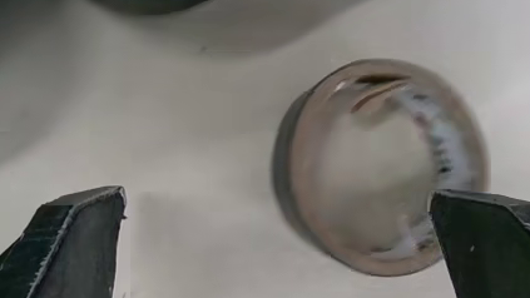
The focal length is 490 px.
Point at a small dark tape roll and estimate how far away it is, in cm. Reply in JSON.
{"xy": [382, 167], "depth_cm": 12.6}
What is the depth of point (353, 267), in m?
0.121
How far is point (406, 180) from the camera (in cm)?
12.8
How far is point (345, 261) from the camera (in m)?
0.120
